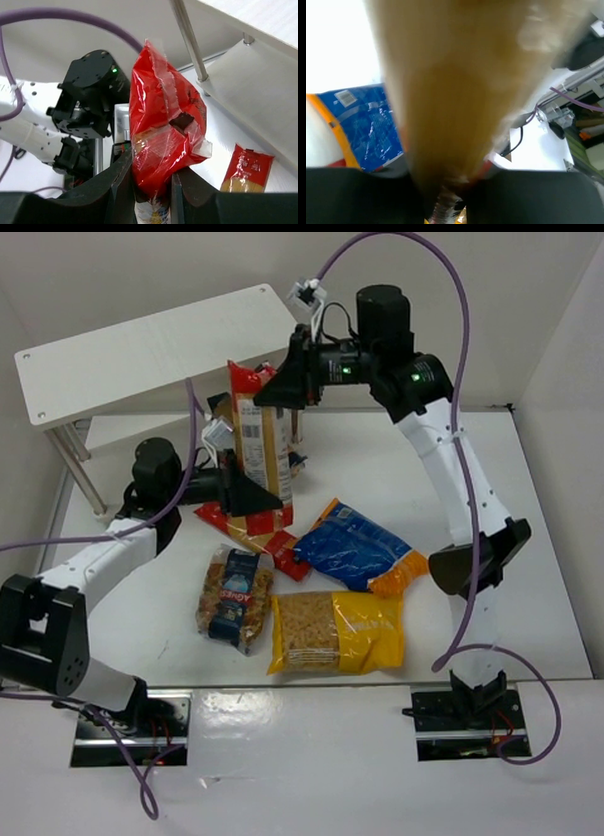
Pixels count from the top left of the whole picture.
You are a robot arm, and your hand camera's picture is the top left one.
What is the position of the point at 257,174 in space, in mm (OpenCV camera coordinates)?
(232, 133, 476)

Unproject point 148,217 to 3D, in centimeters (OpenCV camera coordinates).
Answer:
(0.0, 5.7, 12.3)

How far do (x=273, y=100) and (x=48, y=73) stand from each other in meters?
0.67

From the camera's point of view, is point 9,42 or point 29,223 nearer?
point 29,223

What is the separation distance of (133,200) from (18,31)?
67.9 cm

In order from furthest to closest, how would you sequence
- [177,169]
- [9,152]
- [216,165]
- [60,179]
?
[9,152]
[60,179]
[216,165]
[177,169]

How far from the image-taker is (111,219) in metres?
0.07

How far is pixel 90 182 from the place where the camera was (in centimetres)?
8.8

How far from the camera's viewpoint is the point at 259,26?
0.25 metres

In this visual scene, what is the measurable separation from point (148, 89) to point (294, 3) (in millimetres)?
232

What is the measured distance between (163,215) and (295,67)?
539mm

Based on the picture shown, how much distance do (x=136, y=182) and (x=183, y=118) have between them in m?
0.04

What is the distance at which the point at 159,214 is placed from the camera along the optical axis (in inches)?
4.71

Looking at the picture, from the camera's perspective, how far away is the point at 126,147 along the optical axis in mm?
252

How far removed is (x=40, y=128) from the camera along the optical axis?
54.6 centimetres

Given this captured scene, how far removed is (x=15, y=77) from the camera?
30.39 inches

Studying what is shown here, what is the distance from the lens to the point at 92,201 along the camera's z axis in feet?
0.20

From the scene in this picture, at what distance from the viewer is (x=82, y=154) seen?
714 millimetres

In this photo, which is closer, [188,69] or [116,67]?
[116,67]

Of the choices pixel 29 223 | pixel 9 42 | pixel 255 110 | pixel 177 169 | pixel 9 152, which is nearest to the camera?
pixel 29 223

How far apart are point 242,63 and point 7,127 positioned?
554 millimetres

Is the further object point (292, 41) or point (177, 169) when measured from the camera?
point (292, 41)

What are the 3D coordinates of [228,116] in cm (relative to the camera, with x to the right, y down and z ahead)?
(20.9, 1.1, 60.3)
